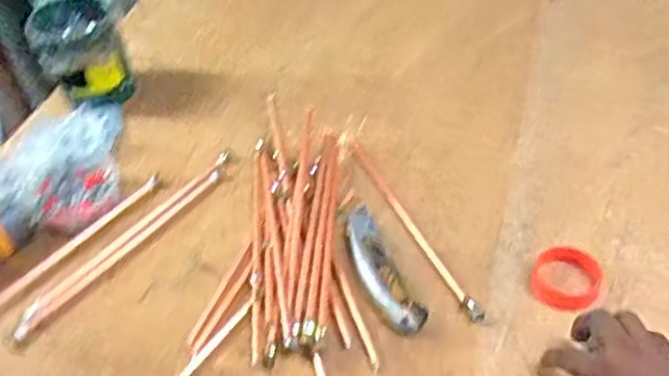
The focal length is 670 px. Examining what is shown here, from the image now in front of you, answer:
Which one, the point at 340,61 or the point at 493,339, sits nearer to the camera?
the point at 493,339

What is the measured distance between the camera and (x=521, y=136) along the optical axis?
834 millimetres

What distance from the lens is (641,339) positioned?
1.895 feet

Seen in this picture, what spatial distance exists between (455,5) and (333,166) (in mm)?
423

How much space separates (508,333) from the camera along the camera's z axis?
64.7 cm

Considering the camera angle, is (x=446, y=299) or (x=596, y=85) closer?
(x=446, y=299)

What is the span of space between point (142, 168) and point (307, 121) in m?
0.23

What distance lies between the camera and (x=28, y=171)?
84.3 cm

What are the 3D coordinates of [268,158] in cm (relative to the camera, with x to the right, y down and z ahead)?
(-8.1, -3.6, 82.2)

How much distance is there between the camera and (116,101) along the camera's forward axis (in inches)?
37.61

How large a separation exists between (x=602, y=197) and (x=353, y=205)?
28.2 centimetres

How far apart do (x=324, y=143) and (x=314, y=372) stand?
308 mm

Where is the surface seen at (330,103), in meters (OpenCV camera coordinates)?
(-0.005, -0.117, 0.932)

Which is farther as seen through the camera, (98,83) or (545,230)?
(98,83)

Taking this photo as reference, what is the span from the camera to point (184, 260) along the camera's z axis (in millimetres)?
748

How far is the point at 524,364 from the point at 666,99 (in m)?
0.46

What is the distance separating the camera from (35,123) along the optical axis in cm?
86.7

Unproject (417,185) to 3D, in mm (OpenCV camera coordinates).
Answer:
(99, -2, 799)

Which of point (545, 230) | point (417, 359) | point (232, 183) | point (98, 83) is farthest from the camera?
point (98, 83)

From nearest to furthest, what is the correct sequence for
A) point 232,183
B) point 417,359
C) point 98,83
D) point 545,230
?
point 417,359 < point 545,230 < point 232,183 < point 98,83

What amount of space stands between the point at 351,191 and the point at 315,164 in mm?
67

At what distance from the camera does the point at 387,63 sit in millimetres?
963

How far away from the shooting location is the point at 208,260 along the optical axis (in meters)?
0.75
